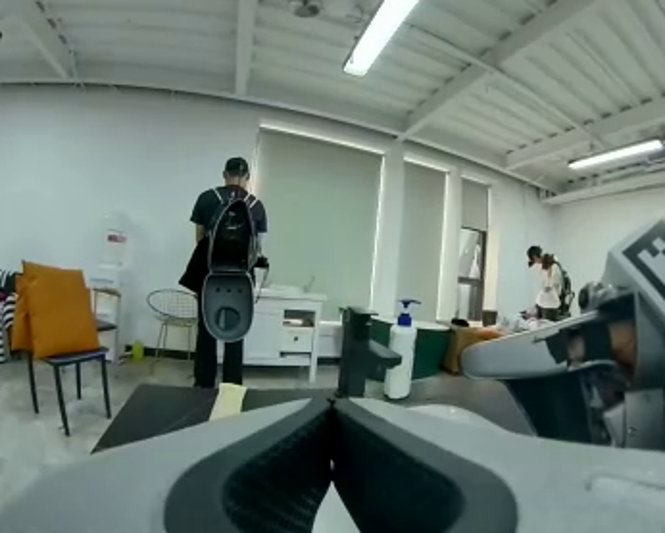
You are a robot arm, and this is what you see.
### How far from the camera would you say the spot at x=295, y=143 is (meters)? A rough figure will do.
It's roughly 3.13 m from the lens.

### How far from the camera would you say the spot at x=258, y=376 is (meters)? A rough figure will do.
It's roughly 2.49 m from the lens.

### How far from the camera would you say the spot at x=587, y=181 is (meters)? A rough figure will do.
It's roughly 3.63 m from the lens.

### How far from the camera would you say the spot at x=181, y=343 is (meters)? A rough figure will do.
It's roughly 2.65 m from the lens.

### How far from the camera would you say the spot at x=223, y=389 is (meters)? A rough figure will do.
It's roughly 0.50 m from the lens.

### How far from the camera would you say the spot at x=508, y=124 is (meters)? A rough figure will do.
It's roughly 2.91 m from the lens.

